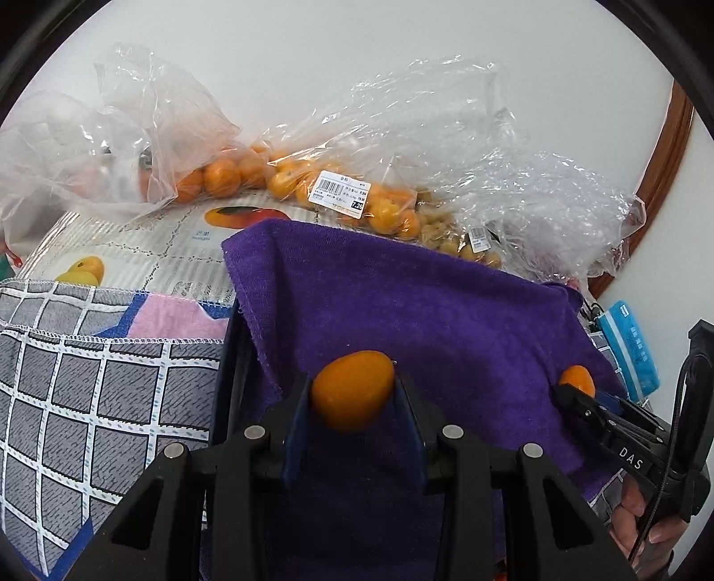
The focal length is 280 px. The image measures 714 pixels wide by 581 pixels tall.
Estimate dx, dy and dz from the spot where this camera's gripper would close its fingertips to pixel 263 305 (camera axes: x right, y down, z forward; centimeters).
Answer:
(-4.4, -3.7, 0.0)

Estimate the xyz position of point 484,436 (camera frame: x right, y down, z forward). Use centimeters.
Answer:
(8.5, 8.1, 14.8)

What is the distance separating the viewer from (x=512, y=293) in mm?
238

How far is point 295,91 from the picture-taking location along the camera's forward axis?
0.241 meters

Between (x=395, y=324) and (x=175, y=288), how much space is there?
0.154m

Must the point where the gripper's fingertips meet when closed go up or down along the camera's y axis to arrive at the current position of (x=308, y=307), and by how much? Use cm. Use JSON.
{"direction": "up", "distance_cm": 3.7}

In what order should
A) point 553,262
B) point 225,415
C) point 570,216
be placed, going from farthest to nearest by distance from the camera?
point 553,262, point 570,216, point 225,415

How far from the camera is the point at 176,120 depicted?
0.128m

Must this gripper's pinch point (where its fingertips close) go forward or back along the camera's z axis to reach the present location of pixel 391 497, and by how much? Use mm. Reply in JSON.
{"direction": "back", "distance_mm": 19}

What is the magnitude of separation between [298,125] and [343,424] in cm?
28.5

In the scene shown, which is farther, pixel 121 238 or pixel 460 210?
pixel 460 210

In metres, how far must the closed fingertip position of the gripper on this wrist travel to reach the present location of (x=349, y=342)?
0.041

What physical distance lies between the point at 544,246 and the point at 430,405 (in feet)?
0.966

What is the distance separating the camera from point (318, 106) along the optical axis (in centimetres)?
25.1

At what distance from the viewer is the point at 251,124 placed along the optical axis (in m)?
0.263

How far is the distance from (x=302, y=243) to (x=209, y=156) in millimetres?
135

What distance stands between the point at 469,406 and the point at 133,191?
310 mm

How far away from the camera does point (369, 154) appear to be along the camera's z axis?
250mm

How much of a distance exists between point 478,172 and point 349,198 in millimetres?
156

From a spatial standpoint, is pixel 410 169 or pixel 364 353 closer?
pixel 364 353

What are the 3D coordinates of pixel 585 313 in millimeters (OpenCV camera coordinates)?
(367, 4, 318)

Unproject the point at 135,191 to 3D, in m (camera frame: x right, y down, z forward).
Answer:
(-0.183, -0.101, 0.161)

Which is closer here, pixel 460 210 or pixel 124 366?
pixel 124 366

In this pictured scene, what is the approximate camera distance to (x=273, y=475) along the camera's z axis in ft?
0.209

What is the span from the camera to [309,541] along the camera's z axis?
0.088 metres

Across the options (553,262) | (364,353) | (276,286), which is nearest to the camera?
(364,353)

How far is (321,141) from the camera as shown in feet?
0.805
